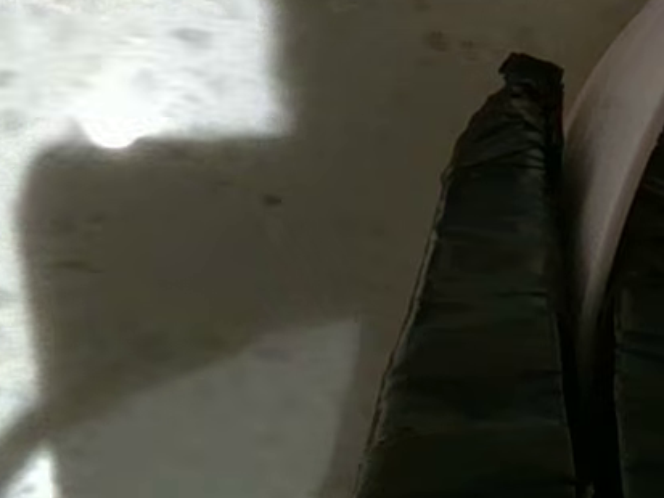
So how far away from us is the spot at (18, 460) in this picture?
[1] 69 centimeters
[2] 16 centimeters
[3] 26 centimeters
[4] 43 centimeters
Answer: [2] 16 centimeters
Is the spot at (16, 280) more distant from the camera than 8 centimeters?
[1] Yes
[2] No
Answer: [1] Yes
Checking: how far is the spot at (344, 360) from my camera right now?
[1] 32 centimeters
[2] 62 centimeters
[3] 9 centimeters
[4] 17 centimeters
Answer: [4] 17 centimeters
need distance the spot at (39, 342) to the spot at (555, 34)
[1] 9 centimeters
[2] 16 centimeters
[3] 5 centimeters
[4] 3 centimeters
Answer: [1] 9 centimeters
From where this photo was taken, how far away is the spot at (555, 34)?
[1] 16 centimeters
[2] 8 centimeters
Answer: [1] 16 centimeters
